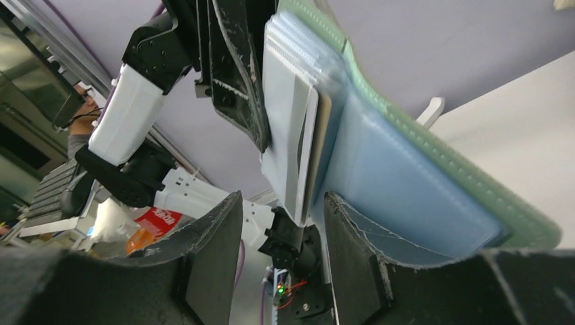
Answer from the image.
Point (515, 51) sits 63 cm from the camera.
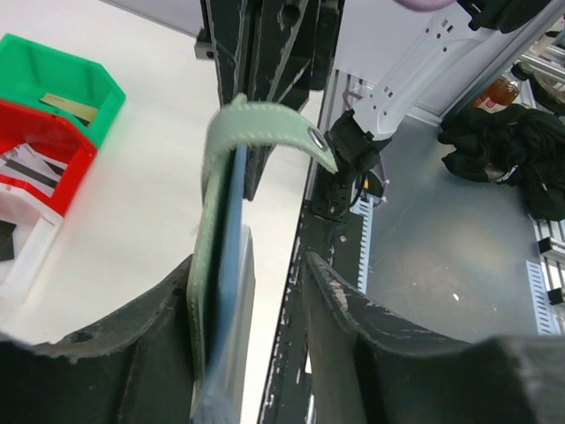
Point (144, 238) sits 54 cm from the camera.
